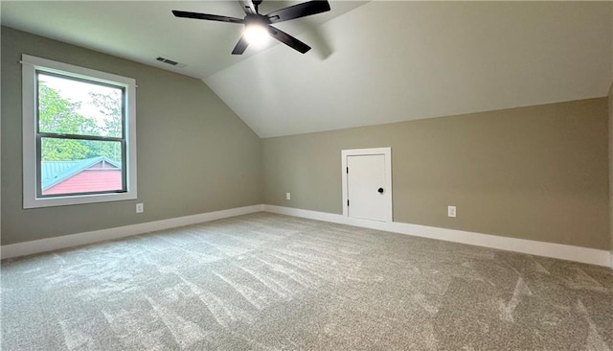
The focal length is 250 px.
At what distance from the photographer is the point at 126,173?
345cm

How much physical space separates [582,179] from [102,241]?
17.4 ft

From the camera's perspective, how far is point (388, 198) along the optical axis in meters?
3.50

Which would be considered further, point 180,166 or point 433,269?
point 180,166

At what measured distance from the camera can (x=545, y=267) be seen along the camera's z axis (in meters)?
2.18

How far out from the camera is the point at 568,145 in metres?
2.34

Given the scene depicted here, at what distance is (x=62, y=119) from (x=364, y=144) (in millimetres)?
3872

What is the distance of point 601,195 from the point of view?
2.22m

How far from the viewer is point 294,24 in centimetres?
252

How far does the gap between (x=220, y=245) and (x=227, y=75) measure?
8.47ft

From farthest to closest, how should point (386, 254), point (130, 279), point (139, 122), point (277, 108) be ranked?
1. point (277, 108)
2. point (139, 122)
3. point (386, 254)
4. point (130, 279)

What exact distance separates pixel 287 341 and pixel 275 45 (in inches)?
118

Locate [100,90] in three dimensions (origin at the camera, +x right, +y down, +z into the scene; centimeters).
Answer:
(-272, -112, 325)

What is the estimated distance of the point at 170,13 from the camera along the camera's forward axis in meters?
2.40

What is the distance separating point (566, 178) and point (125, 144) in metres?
5.13

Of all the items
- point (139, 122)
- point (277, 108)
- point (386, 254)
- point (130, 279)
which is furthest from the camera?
point (277, 108)

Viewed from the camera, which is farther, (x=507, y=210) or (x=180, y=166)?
(x=180, y=166)

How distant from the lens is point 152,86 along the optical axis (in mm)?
3623

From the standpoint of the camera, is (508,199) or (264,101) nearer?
(508,199)

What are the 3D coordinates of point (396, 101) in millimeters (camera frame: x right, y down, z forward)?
(1132, -939, 3117)

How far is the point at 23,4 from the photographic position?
2230 millimetres

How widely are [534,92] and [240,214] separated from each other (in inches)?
176

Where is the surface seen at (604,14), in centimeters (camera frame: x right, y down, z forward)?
(213, -114, 176)
